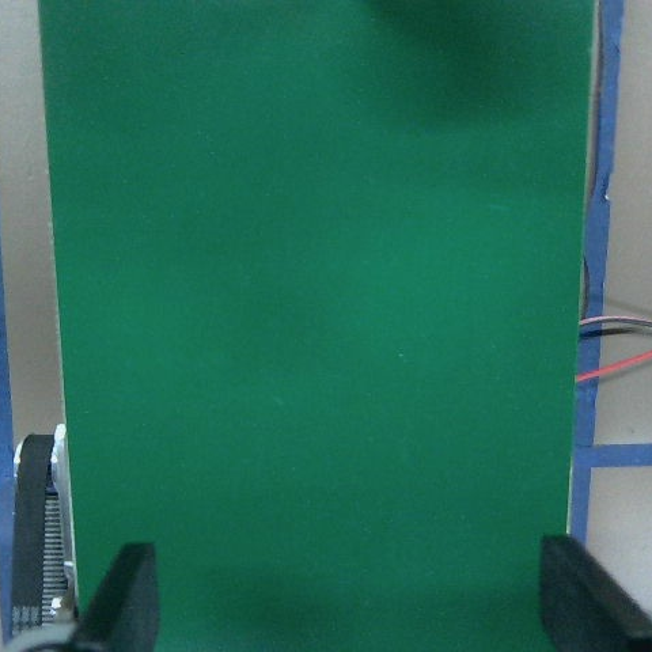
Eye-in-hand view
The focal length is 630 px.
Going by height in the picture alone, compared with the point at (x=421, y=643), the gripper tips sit higher.
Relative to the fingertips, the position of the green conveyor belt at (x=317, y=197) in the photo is higher.
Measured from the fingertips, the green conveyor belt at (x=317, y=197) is 3.8 in away.
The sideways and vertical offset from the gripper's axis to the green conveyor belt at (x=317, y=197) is 0.3 in left and 3.6 in up.
